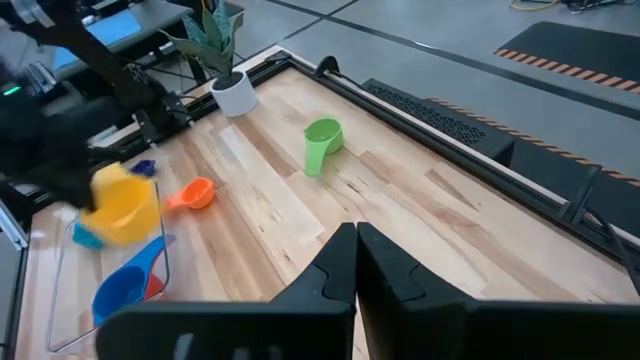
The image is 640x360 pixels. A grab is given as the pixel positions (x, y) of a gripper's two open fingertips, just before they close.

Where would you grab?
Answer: [[302, 148], [338, 155]]

